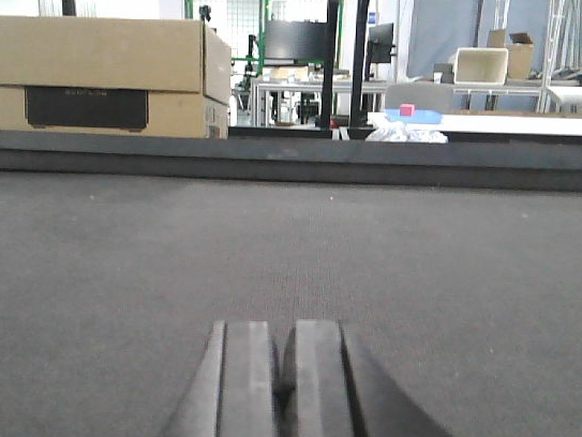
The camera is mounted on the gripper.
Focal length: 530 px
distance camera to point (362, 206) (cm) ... 84.2
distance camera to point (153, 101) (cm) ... 99.2
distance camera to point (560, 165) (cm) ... 94.7
